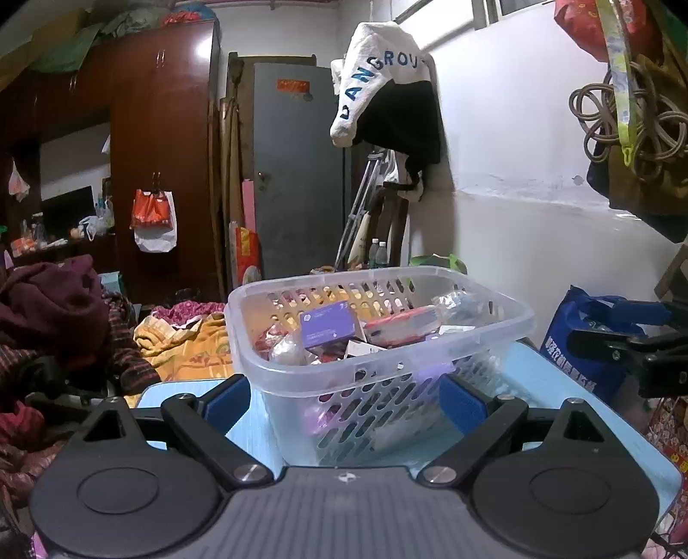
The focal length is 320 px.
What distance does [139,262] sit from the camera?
199.8cm

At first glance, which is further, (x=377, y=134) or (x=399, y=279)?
(x=377, y=134)

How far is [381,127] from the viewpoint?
3.593 ft

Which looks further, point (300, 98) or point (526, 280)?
point (300, 98)

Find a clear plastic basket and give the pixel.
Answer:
[301,379]

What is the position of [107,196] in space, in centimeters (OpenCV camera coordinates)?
(-200.5, -92.7, 205.4)

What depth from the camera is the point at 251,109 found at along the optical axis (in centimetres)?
215.2

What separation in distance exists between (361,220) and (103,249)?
1915mm

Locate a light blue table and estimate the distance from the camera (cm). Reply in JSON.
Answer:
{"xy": [555, 387], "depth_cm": 36.7}

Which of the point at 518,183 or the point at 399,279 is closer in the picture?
the point at 399,279

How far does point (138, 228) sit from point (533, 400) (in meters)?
2.366

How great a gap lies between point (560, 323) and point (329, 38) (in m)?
2.993

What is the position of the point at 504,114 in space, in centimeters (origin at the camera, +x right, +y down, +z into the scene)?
(53.1, -63.7, 83.0)

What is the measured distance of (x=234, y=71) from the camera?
209.4cm

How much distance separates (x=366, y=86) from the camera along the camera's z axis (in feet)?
3.176

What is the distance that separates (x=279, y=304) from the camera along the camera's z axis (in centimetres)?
35.4

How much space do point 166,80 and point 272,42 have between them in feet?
3.561

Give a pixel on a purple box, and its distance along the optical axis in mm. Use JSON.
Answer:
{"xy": [329, 329], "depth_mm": 309}

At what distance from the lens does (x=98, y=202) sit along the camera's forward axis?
6.678ft

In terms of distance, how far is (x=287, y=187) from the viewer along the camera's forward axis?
2463 millimetres

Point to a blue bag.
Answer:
(565, 327)
